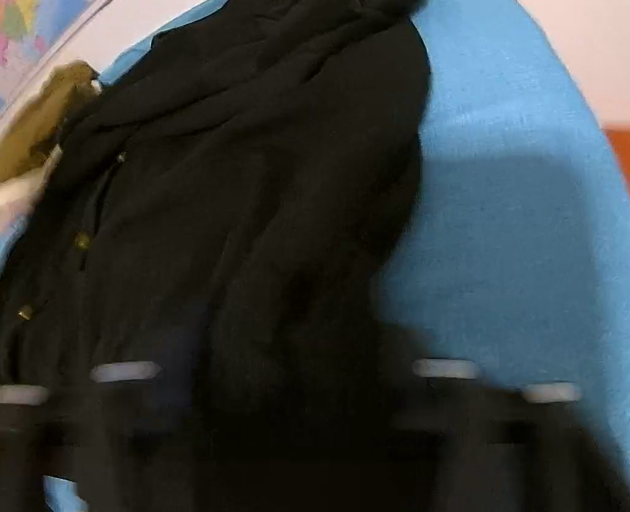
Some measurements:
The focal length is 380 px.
Prompt: Please tell me the depth of the point at <475, 274> as seen from the camera.
Response: 120 millimeters.

Prompt: how far apart the point at <493, 334> and the point at <572, 286>
Response: 30 millimeters.

Prompt: which one closer to camera, the point at <455, 172> or the point at <531, 212>?
Response: The point at <531, 212>.

Prompt: Checking: how far is the point at <493, 334> from my camera right now?
Response: 107 millimeters.

Prompt: Which is closer to where the photo was taken from, the point at <572, 286> or the point at <471, 124>?
Response: The point at <572, 286>.

Prompt: Camera-to-point at <548, 380> range?
Response: 91 millimeters.

Prompt: Based on this photo, what's the distance between the point at <471, 124> and the point at <531, 212>?
Response: 54 millimeters.

